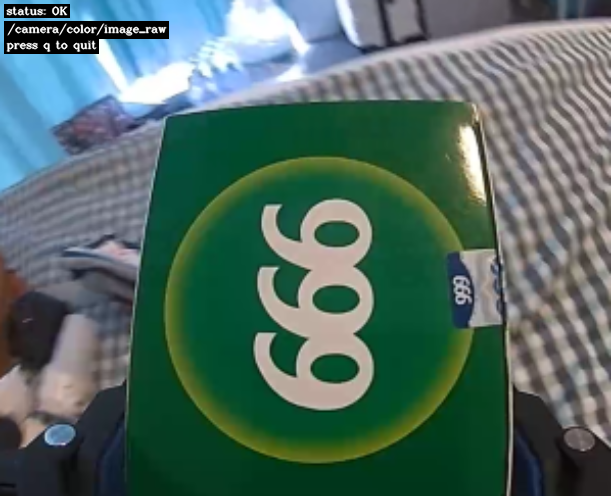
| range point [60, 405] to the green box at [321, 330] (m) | 0.32 |
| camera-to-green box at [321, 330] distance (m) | 0.08 |
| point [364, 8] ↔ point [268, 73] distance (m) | 0.45 |
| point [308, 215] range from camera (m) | 0.09 |
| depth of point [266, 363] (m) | 0.08 |
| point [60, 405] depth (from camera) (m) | 0.30 |
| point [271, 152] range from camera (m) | 0.10 |
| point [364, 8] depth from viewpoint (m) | 1.48 |
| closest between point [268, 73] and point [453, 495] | point [453, 495] |
